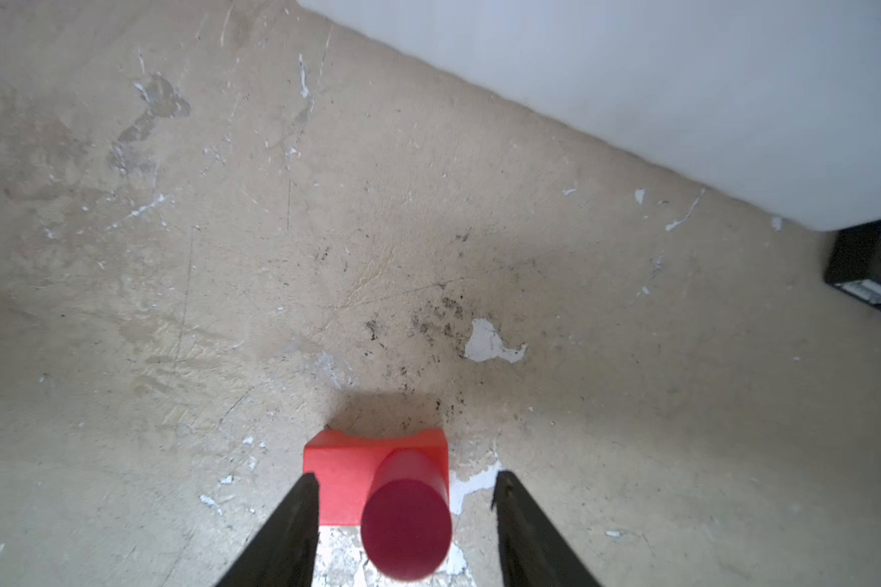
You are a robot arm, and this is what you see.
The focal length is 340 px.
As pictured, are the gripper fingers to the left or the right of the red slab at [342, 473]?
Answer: Right
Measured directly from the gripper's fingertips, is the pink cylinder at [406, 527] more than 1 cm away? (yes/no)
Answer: Yes
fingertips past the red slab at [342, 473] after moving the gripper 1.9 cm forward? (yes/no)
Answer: No
